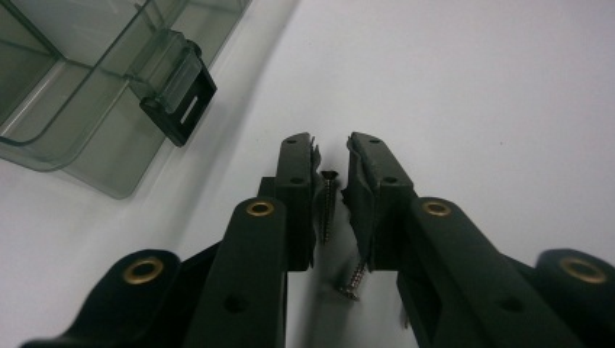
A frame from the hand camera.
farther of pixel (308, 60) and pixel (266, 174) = pixel (308, 60)
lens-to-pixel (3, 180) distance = 113 mm
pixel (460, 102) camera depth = 123 mm
